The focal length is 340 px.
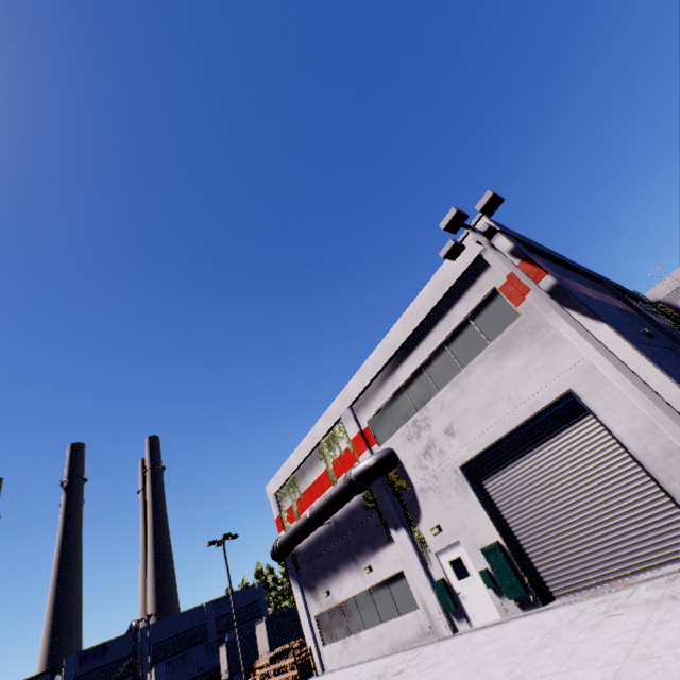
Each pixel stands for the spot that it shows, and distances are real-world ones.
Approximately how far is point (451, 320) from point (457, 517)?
7627 mm

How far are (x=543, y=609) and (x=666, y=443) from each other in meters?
6.17

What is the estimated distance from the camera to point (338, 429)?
19.2 m

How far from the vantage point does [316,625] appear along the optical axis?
19.8m

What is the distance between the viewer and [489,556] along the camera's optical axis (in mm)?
11719

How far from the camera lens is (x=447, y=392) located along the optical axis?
1366cm

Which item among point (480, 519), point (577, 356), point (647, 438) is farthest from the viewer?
point (480, 519)

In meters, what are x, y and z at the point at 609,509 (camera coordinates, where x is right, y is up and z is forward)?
(7.58, -4.77, 9.56)

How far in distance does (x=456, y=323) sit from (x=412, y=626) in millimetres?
12856

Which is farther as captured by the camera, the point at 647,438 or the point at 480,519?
the point at 480,519

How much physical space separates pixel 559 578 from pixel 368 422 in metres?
9.30

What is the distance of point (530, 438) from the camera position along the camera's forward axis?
1134 cm

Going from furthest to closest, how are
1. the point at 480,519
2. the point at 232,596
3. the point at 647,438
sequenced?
the point at 232,596 → the point at 480,519 → the point at 647,438

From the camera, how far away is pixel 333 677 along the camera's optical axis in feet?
51.1

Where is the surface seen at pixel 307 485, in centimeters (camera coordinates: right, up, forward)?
(-205, -916, 2147)

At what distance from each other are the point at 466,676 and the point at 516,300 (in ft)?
34.0

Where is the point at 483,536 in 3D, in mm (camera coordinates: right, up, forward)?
(5128, -6982, 12109)

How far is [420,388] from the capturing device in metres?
14.9

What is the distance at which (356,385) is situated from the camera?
1783cm

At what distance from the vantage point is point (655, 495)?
883 cm

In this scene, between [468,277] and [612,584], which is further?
[468,277]

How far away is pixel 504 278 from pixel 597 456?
6192mm

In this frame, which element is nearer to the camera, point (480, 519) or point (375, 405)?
point (480, 519)
